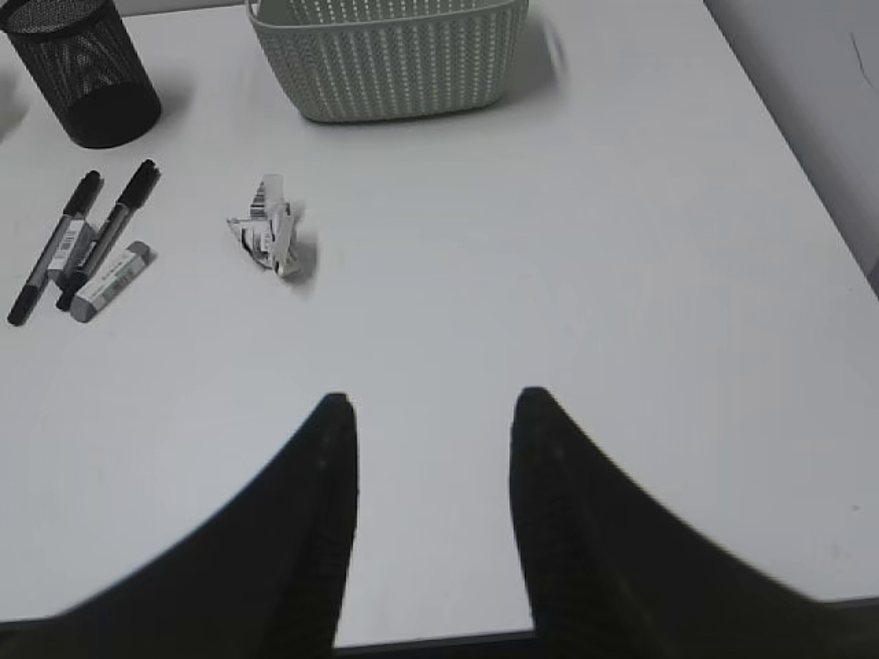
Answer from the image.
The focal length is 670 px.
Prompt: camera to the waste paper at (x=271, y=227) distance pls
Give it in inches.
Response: 16.6 inches

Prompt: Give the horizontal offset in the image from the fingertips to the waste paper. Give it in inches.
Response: 3.8 inches to the left

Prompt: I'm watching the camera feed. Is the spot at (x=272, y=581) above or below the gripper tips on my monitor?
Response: below

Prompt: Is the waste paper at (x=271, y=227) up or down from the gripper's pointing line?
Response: down

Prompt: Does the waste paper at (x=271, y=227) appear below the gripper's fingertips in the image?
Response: no

